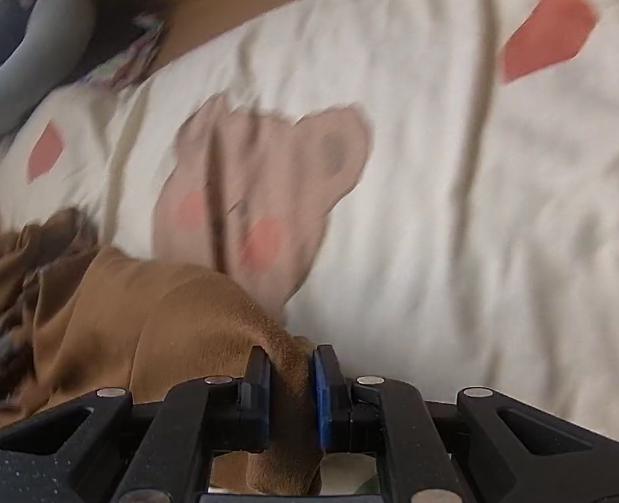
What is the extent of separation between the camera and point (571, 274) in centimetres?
20.5

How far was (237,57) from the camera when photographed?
1.388ft

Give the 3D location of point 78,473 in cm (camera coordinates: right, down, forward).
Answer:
(-3.3, 3.2, 6.0)

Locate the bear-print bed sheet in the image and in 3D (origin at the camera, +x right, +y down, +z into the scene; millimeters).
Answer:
(601, 202), at (140, -22, 206)

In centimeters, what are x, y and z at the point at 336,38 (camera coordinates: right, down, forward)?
(2.2, -16.7, 36.3)

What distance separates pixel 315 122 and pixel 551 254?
192 millimetres

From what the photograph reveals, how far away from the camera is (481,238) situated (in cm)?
23.8

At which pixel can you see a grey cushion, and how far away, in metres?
(14, 62), 0.544 metres

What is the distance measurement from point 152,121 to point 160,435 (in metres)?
0.462

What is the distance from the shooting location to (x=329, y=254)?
0.291 meters

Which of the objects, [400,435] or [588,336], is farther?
[588,336]

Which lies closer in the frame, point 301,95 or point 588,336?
point 588,336

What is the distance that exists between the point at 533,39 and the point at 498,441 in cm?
26.8

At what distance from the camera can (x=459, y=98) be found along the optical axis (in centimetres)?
27.6

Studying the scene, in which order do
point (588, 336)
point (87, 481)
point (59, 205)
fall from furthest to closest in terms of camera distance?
point (59, 205) > point (588, 336) > point (87, 481)

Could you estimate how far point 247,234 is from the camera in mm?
337

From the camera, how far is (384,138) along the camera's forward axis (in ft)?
0.986

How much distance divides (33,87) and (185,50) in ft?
0.717

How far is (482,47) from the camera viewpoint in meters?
0.279
